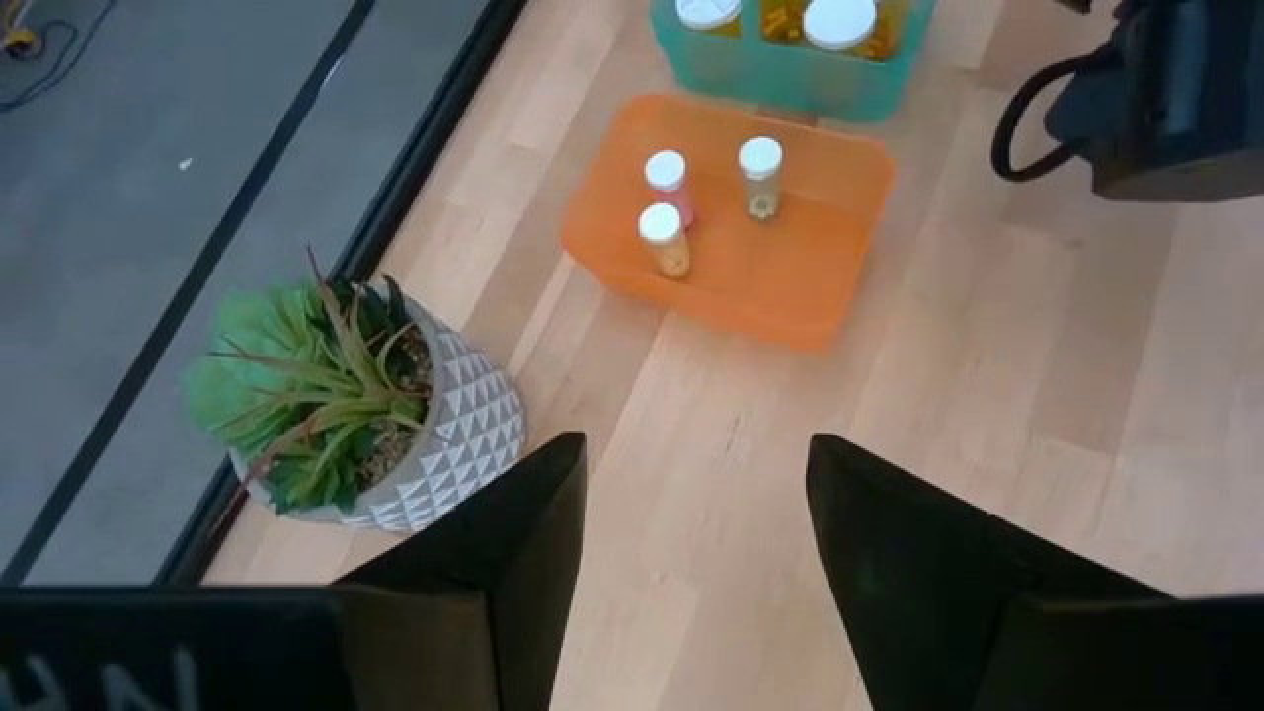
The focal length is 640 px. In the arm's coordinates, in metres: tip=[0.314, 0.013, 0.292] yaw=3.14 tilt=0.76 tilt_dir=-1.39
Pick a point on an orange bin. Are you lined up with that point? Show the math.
Orange bin: pixel (765, 287)
Spot straight below the gripper: (742, 583)
Gap right in the image ~ 0.029 m
Gap up in the image ~ 0.193 m
Image right, in the arm's axes = (cos(yaw), sin(yaw)) = (cos(3.14), sin(3.14)) = (-1.000, 0.002)
Image up, in the arm's axes = (-sin(yaw), cos(yaw)) = (-0.002, -1.000)
Move = gap right * image right + gap up * image up = 0.029 * (-1.000, 0.002) + 0.193 * (-0.002, -1.000) = (-0.029, -0.193) m
New position = tip + move = (0.314, 0.013) + (-0.029, -0.193) = (0.285, -0.180) m
Distance to move = sqrt((-0.029)**2 + (-0.193)**2) = 0.195 m
Lined up (within 0.02 m)? 0.195 >= 0.02, so no
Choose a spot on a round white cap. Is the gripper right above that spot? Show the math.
Round white cap: pixel (664, 166)
Spot straight below the gripper: (742, 583)
Gap right in the image ~ -0.031 m
Gap up in the image ~ 0.253 m
Image right, in the arm's axes = (cos(yaw), sin(yaw)) = (cos(3.14), sin(3.14)) = (-1.000, 0.002)
Image up, in the arm's axes = (-sin(yaw), cos(yaw)) = (-0.002, -1.000)
Move = gap right * image right + gap up * image up = -0.031 * (-1.000, 0.002) + 0.253 * (-0.002, -1.000) = (0.030, -0.253) m
New position = tip + move = (0.314, 0.013) + (0.030, -0.253) = (0.344, -0.240) m
Distance to move = sqrt(0.030**2 + (-0.253)**2) = 0.255 m
Lined up (within 0.02 m)? 0.255 >= 0.02, so no
